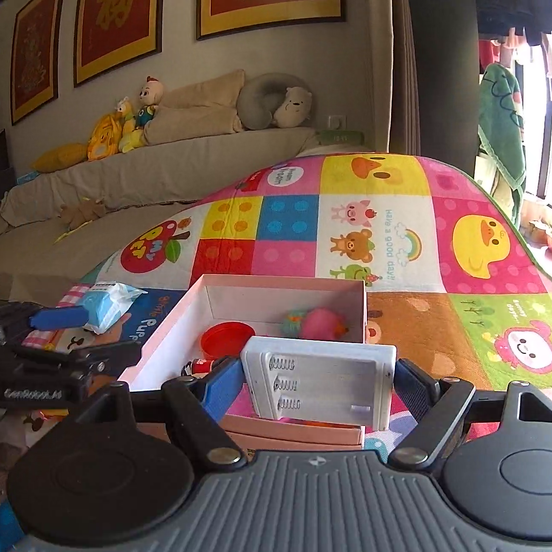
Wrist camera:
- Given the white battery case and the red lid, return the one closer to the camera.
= white battery case
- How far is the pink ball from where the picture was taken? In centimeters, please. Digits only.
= 34.6
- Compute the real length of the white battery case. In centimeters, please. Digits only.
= 6.2
